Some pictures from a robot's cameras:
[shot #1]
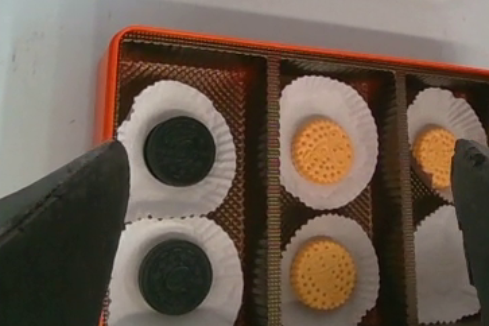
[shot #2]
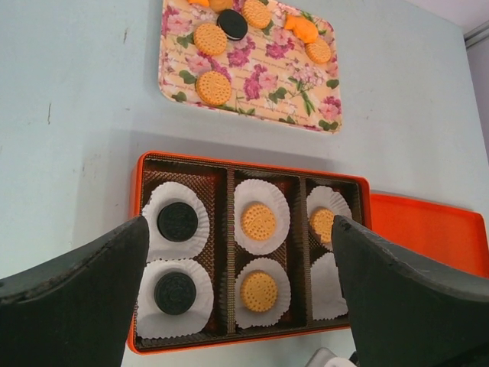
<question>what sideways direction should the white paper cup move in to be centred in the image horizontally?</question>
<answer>Right.</answer>
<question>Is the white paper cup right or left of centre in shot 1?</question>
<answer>Left.</answer>
